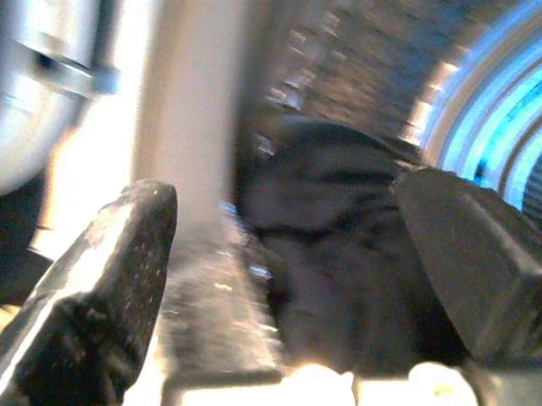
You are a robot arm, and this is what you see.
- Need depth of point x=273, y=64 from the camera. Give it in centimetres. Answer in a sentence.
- From the viewpoint of this photo, point x=273, y=64 is 24.4 centimetres away.
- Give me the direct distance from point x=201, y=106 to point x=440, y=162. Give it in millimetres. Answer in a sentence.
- The distance of point x=201, y=106 from point x=440, y=162 is about 505 millimetres.
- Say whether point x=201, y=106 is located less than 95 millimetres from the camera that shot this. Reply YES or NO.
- NO
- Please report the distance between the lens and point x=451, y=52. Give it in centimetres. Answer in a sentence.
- Seen from the camera, point x=451, y=52 lies at a depth of 51.2 centimetres.
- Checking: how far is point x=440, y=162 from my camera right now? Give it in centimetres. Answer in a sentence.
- Point x=440, y=162 appears at a camera distance of 59.2 centimetres.
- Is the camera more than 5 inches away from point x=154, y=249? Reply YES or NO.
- NO
